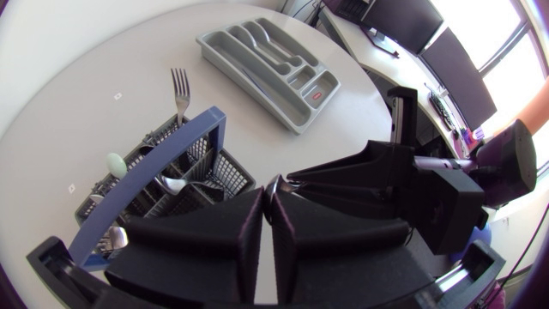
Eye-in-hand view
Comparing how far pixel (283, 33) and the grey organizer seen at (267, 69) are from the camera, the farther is pixel (283, 33).
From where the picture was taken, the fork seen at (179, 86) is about 0.237 m away.
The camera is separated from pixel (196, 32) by 0.521 m.
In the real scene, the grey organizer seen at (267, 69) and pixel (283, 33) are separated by 0.210 m, point to point.
